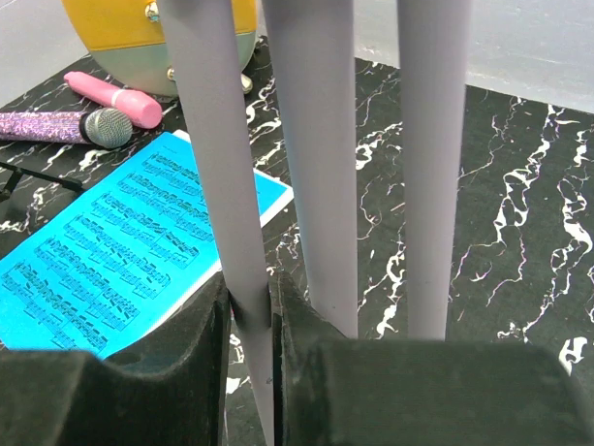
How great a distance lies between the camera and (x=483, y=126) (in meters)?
0.489

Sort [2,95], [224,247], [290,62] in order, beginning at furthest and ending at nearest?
1. [2,95]
2. [224,247]
3. [290,62]

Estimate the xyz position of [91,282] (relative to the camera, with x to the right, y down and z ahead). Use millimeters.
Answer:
(-205, 59, 406)

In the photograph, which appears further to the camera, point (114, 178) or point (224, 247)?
point (114, 178)

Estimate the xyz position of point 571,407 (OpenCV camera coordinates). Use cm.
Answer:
(2.1, 1.4, 3.2)

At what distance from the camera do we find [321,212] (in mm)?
105

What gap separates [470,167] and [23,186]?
534mm

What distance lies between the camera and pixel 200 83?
0.084m

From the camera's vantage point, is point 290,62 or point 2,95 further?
point 2,95

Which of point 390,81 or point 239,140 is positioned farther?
point 390,81

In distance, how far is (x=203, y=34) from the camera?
7.9 centimetres

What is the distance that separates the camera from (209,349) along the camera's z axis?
0.274 feet

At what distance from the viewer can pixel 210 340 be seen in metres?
0.087

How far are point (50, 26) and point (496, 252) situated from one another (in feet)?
2.520

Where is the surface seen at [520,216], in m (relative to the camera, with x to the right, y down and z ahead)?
(0.208, -0.006, 0.402)

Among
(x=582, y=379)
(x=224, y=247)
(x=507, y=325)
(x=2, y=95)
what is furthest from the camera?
(x=2, y=95)

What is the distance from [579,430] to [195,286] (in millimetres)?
381

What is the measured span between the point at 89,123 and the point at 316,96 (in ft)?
1.683

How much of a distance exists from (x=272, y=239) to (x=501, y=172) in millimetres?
244

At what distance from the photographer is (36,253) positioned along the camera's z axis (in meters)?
0.440

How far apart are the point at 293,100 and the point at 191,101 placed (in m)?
0.021

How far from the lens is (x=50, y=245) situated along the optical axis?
0.445m

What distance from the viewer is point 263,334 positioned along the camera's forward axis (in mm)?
132
